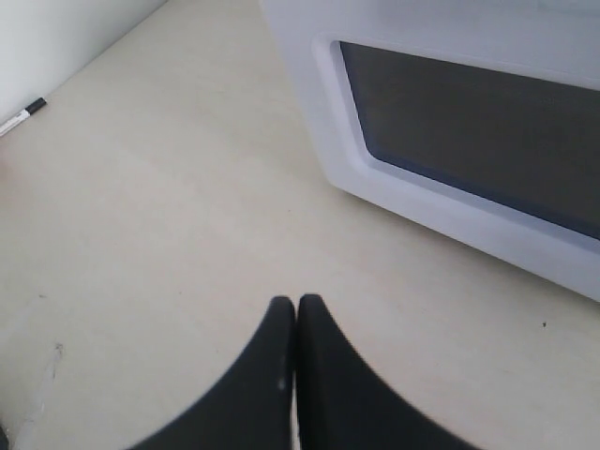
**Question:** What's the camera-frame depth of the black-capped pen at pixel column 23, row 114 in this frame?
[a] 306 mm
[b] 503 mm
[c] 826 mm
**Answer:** [c]

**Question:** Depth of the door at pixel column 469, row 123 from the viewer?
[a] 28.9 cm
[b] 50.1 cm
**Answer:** [a]

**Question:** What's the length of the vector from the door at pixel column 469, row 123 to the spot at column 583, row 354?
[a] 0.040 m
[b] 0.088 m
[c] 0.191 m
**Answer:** [c]

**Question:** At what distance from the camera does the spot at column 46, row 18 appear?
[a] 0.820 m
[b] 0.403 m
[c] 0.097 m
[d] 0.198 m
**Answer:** [a]

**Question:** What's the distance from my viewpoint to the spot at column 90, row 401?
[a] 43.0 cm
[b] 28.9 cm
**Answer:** [a]

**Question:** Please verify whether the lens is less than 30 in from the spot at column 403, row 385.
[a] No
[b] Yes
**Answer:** [b]

